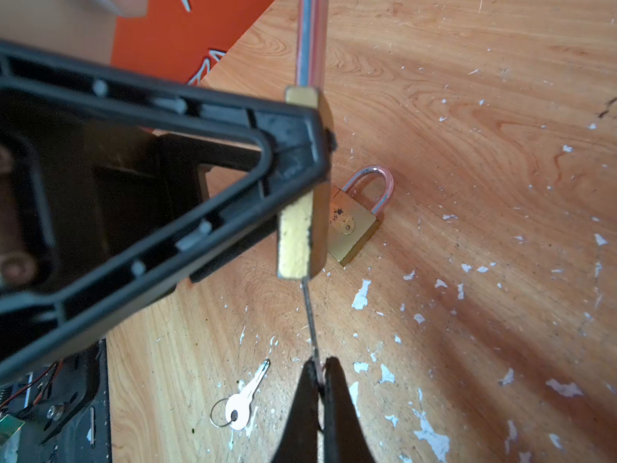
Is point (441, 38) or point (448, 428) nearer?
point (448, 428)

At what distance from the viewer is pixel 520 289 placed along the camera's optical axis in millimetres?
132

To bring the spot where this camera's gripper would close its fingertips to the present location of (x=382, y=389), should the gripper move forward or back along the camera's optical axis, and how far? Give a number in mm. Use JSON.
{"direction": "forward", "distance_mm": 51}

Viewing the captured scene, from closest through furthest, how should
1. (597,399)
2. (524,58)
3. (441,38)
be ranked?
(597,399) < (524,58) < (441,38)

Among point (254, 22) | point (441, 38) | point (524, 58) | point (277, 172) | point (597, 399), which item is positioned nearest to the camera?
point (277, 172)

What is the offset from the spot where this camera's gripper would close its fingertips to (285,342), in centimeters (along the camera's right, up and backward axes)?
(-2.0, -2.6, -9.2)

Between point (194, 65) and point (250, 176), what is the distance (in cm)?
56.9

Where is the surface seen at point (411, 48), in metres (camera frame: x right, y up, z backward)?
(0.102, 0.168, -0.245)

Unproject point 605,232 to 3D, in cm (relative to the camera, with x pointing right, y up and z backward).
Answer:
(15.1, 0.0, -12.4)

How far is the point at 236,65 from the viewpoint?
427mm

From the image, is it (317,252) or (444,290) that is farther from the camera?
(444,290)

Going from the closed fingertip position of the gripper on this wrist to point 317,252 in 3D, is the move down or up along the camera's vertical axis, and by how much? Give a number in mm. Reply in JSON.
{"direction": "up", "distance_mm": 42}

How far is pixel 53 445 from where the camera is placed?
0.260 m

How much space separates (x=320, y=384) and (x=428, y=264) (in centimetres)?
10.7

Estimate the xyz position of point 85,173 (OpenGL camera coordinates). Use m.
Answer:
(-0.054, 0.013, -0.066)

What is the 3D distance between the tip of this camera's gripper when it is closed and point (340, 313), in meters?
0.082

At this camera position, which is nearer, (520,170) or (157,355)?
(520,170)

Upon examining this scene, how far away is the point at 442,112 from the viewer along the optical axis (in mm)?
199

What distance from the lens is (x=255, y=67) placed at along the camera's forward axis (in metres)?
0.392

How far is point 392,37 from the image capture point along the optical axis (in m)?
0.266

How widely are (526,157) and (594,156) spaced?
3.1 centimetres

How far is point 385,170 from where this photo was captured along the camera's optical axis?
19.1 cm

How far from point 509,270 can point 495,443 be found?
78 mm

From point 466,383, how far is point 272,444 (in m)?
0.119

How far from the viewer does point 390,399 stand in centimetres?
14.3

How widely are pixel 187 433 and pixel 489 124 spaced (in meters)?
0.300

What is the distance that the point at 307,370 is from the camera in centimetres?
8.6
